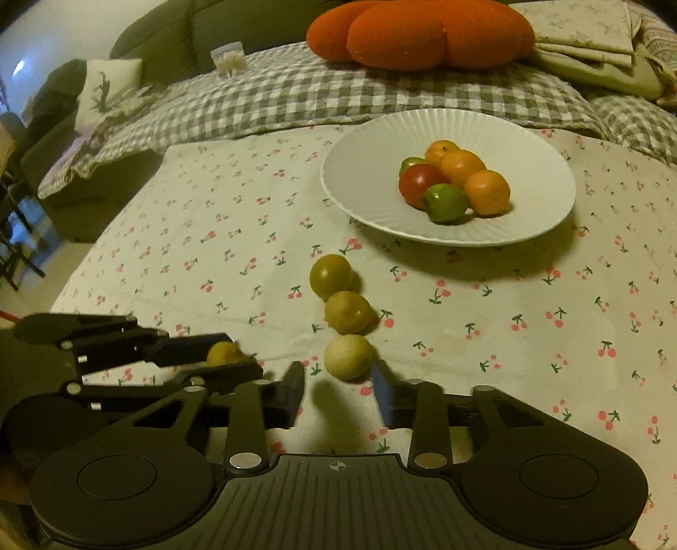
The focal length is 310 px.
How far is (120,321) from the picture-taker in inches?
6.35

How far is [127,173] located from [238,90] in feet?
1.180

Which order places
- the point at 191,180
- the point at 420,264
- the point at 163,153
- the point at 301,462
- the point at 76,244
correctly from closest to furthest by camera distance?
the point at 301,462
the point at 420,264
the point at 191,180
the point at 163,153
the point at 76,244

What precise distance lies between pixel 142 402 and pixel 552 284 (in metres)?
0.248

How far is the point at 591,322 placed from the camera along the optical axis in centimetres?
15.9

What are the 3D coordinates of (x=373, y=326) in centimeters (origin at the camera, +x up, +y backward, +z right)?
(-2.1, -19.6, 2.1)

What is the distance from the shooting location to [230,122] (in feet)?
1.365

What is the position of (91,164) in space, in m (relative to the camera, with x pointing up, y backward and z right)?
(0.331, -0.575, -0.638)

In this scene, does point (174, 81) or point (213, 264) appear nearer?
point (213, 264)

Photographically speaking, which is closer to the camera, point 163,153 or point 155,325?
point 155,325

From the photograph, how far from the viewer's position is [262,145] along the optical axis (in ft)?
1.299

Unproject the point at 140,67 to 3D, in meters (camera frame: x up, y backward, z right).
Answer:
(0.859, -0.784, -0.757)

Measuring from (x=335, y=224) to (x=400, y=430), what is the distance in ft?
0.552

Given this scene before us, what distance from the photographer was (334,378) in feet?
0.591

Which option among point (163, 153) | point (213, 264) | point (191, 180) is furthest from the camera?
point (163, 153)

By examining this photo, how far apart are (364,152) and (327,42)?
0.229 metres

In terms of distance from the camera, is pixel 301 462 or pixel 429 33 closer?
pixel 301 462

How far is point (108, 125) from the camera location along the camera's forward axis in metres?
0.647

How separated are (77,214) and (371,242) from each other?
120.8 cm

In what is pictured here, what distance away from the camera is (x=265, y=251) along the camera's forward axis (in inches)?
10.20

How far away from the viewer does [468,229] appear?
7.78 inches

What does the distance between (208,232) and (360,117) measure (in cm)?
23.3

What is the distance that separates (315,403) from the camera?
0.173 m
